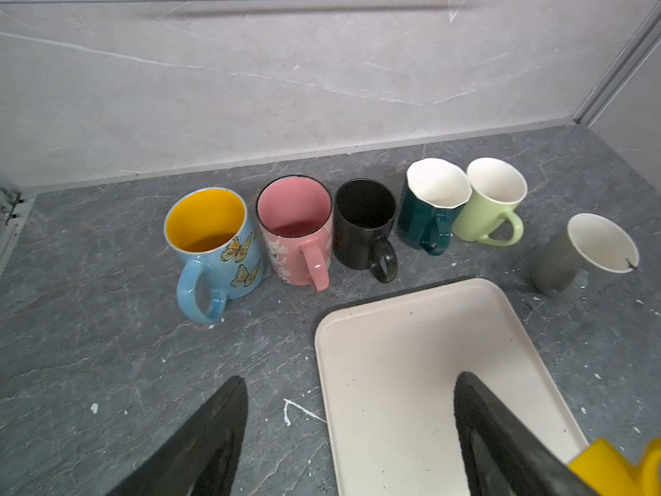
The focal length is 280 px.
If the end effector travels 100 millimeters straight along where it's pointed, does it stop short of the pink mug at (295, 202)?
Yes
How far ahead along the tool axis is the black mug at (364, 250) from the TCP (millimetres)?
~257 millimeters
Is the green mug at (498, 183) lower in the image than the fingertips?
No
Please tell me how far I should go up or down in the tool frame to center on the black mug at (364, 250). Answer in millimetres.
93 millimeters down
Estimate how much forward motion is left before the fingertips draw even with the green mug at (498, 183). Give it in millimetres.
~334 millimeters
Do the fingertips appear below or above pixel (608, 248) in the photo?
Below
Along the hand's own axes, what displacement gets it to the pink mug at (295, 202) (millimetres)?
68 millimeters to the left, then 36 millimeters down, then 273 millimeters forward
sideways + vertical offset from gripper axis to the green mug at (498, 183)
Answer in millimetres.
222 millimeters to the right, then 32 millimeters down
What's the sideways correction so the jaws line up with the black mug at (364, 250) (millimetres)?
21 millimeters to the right
